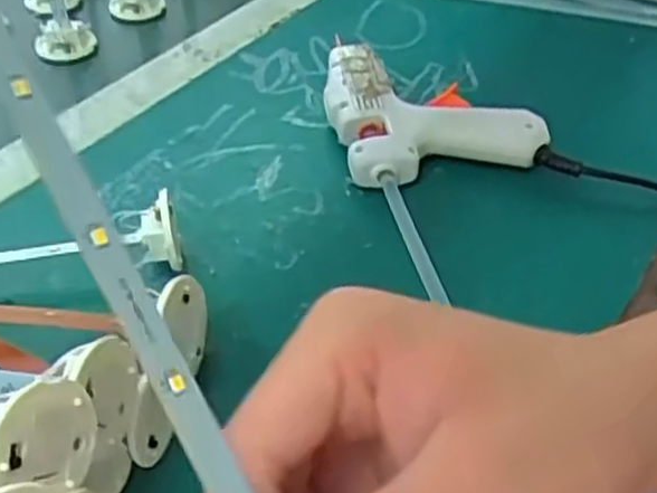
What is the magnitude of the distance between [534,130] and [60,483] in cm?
31.3

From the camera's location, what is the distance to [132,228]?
39.9cm

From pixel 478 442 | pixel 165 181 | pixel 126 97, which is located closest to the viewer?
pixel 478 442

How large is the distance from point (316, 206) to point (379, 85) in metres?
0.089

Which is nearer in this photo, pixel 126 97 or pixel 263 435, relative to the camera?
pixel 263 435

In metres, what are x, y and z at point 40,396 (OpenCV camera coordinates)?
(-0.079, 0.041, 0.234)

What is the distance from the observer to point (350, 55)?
48.9cm

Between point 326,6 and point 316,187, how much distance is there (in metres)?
0.198

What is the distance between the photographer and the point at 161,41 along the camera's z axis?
637mm

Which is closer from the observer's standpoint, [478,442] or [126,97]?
[478,442]

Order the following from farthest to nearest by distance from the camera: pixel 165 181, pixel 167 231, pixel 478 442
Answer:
pixel 165 181 → pixel 167 231 → pixel 478 442

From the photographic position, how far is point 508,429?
0.572 ft

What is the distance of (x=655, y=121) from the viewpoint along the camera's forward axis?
1.639 ft

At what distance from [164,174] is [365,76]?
0.127 m

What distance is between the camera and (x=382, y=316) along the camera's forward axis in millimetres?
200

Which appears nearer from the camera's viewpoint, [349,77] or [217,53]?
[349,77]

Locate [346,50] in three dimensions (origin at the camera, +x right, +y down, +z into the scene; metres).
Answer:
(0.011, -0.116, 0.492)

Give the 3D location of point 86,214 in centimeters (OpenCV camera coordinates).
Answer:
(-4.8, -0.6, 17.0)

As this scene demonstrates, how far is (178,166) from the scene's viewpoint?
0.464 m

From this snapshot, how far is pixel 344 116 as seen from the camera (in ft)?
1.499

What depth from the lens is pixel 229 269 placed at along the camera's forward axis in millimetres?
408

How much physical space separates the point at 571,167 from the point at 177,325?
23.9 centimetres

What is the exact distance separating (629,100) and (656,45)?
78mm
